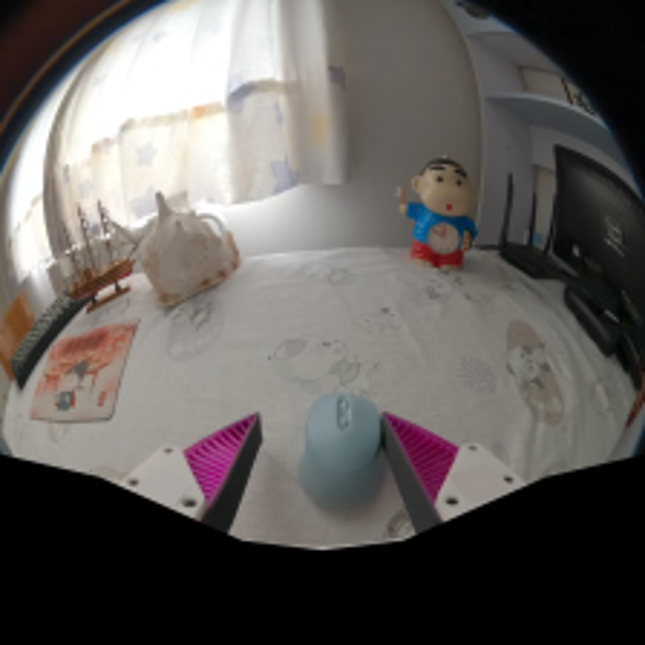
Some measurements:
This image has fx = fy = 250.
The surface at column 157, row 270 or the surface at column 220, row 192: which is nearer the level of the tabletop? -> surface at column 157, row 270
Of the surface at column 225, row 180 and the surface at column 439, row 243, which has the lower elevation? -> surface at column 439, row 243
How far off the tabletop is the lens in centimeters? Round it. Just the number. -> 20
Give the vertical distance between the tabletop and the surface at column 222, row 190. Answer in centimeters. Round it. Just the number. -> 14
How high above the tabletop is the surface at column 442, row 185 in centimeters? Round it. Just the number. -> 17
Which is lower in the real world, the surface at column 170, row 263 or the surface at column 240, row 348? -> surface at column 240, row 348
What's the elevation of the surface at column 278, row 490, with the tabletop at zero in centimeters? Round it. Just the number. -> 0
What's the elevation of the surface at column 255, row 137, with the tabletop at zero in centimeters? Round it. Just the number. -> 26
